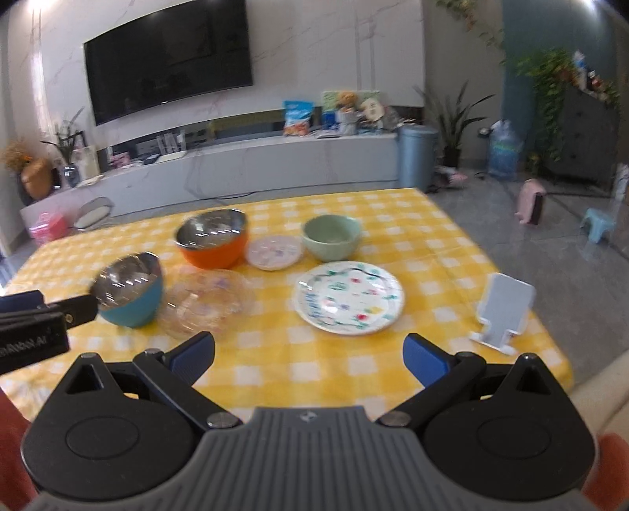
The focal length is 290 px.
camera depth of the white phone stand @ (503, 310) (inches) = 12.0
closer to viewer the white flowered plate @ (349, 296) vs the small pink plate @ (274, 251) = white flowered plate
extra camera distance the spot at (333, 136) compared to the spot at (336, 363) (inches) = 54.8
depth of the spot at (241, 157) (inches) = 65.9
distance from the spot at (196, 322) to the small pink plate @ (274, 251) (inches) = 7.3
